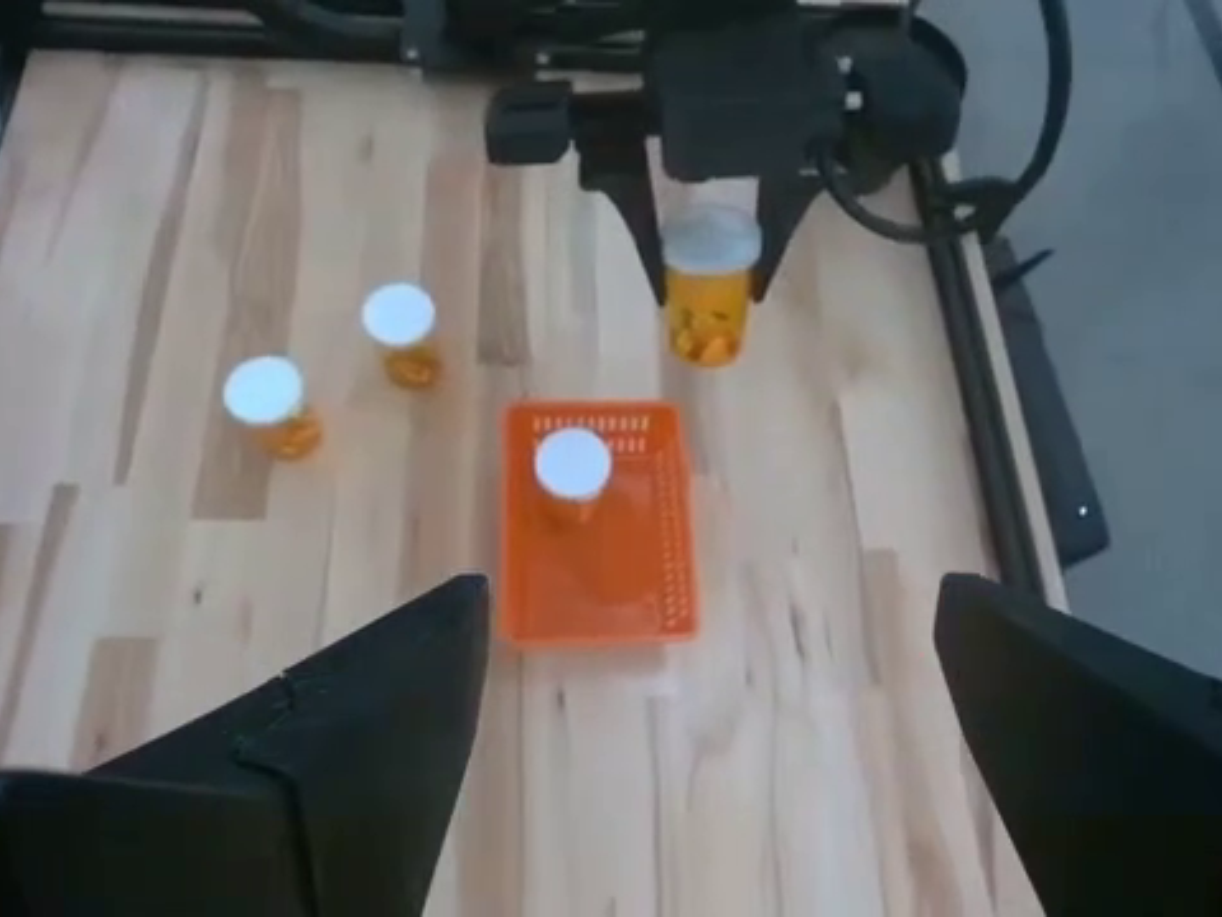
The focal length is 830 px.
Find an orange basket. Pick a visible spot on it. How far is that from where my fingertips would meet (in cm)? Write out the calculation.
Where the fingertips would meet: pixel (716, 603), depth ≈ 10.9 cm
Orange basket: pixel (596, 582), depth ≈ 53.3 cm
Ahead = object depth - fingertip depth = 53.3 - 10.9 = 42.4 cm
Right of the fingertips ≈ -3.6 cm
Down from the fingertips ≈ 5.8 cm
Straight-line distance = sqrt(ahead^2 + right^2 + down^2) = sqrt(42.4^2 + (-3.6)^2 + 5.8^2) = 42.9 cm
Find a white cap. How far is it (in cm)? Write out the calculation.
Position in the image: (398, 309)
Edges: (362, 314), (434, 314)
Size in the image = 434 - 362 = 72 px
Real size ≈ 4.5 cm
Depth = focal length * real size / size in the image = 830 * 4.5 / 72 = 51.9 cm
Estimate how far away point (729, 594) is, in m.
0.54
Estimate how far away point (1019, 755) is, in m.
0.09
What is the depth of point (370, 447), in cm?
55.7
